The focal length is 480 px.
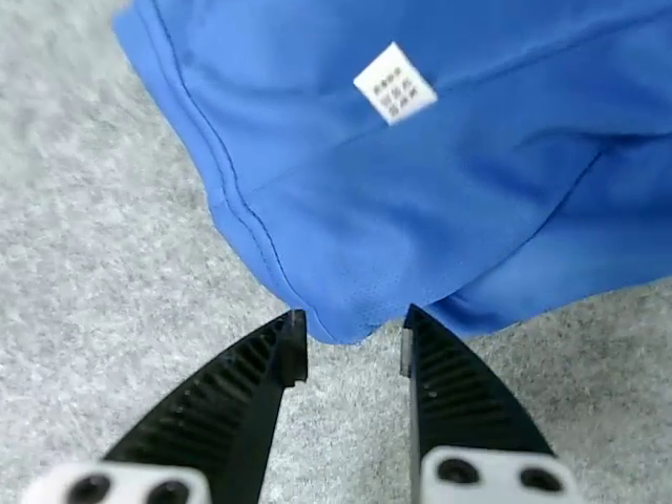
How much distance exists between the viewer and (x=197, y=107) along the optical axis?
0.538 feet

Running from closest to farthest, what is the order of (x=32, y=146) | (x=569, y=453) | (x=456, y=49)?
(x=456, y=49), (x=32, y=146), (x=569, y=453)

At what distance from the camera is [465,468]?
74 mm

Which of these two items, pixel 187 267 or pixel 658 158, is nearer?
pixel 658 158

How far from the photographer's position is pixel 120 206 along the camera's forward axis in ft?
0.585

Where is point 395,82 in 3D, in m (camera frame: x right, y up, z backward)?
(0.023, 0.053, -0.155)

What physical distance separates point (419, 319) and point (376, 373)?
7.5 cm

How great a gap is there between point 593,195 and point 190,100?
0.137 m

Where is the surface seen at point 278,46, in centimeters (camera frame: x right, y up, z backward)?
(-1.5, 6.6, -15.7)

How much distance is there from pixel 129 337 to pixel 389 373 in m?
0.105

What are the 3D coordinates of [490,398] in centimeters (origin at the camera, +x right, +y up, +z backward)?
(3.2, -2.9, -9.3)

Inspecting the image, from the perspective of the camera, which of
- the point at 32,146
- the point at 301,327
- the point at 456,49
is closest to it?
the point at 301,327

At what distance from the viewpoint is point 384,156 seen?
6.24 inches

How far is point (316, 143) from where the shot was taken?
15.9 cm

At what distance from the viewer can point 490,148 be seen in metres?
0.155

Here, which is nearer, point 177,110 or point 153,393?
point 177,110

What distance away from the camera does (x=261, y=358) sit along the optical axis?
11.0 centimetres

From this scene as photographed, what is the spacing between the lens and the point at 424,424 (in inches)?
3.38

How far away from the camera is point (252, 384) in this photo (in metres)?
0.100

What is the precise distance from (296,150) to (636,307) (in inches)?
5.50

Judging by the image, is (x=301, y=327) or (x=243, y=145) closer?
(x=301, y=327)

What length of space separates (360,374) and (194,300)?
72 millimetres

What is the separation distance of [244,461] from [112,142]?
0.129m
